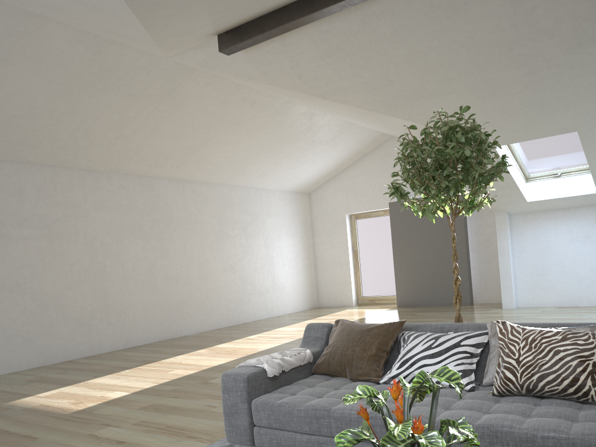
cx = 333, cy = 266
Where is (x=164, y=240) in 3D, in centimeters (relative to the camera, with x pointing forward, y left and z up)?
(886, 290, 44)

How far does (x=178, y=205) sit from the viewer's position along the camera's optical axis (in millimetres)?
9166

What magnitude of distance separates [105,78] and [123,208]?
257cm

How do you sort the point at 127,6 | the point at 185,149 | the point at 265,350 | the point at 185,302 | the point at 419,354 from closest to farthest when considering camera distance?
the point at 419,354
the point at 127,6
the point at 265,350
the point at 185,149
the point at 185,302

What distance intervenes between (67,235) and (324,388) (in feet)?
19.9

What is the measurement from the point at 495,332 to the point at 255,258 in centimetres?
842

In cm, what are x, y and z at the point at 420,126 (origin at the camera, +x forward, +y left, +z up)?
(711, -119, 193)

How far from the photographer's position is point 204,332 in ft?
30.6

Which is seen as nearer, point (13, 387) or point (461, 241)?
point (13, 387)

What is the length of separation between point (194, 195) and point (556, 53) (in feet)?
21.2

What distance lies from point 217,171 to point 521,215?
5524 mm

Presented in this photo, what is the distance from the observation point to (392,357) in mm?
3085

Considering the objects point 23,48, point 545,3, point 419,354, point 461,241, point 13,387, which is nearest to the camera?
point 419,354

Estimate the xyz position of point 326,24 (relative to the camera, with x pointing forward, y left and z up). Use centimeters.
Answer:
(536, 8, 251)

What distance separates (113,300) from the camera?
799 cm

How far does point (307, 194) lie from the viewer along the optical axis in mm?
12442

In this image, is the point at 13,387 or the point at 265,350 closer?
the point at 13,387

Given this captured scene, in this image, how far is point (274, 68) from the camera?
242 inches

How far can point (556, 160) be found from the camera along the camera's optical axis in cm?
799

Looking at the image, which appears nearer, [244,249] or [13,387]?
[13,387]

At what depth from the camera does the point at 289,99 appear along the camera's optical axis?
7.98 m

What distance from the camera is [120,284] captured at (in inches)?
319

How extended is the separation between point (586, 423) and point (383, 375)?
4.23 ft
